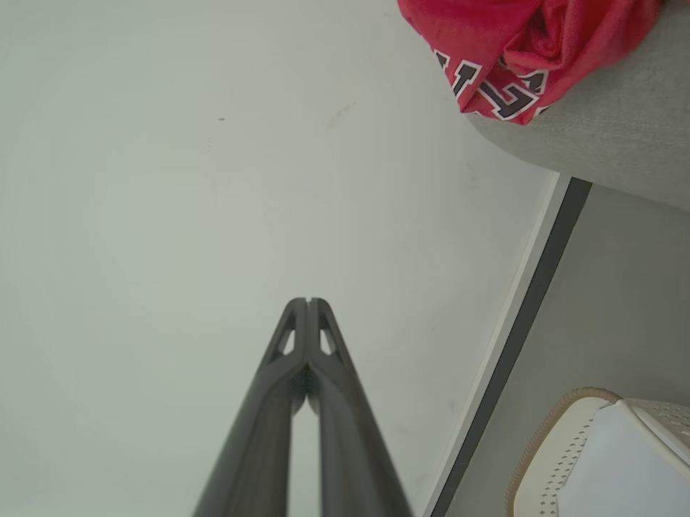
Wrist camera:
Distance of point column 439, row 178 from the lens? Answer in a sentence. From the viewpoint of this photo, point column 439, row 178 is 22.7in away.
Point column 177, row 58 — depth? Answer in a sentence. From where the picture was taken, point column 177, row 58 is about 18.2in away.
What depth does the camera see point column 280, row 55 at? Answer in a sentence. In this image, the depth of point column 280, row 55 is roughly 18.9in.
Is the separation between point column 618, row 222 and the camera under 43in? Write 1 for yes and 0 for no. 1
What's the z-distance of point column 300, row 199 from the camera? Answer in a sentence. Judging by eye, point column 300, row 199 is 21.8in from the camera.
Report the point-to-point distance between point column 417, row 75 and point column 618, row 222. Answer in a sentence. Measured point to point, point column 417, row 75 and point column 618, row 222 are 15.1in apart.
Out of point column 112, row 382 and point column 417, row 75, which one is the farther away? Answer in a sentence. Out of point column 112, row 382 and point column 417, row 75, the one further from the camera is point column 112, row 382.
